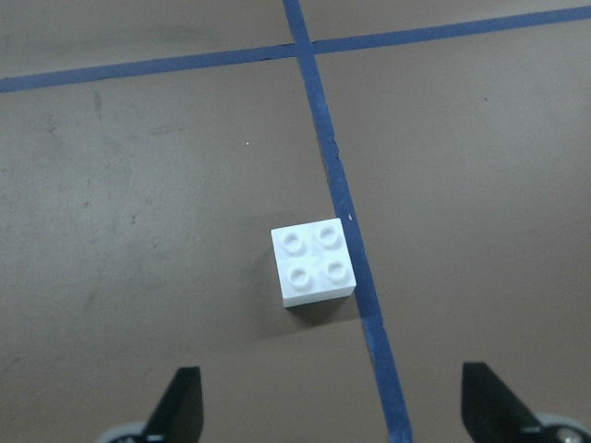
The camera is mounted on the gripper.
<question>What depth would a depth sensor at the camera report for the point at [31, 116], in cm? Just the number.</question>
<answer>23.2</answer>
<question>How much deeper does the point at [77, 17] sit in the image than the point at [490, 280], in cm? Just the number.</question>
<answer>5.4</answer>
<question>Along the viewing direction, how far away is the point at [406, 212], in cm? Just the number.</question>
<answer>21.7</answer>
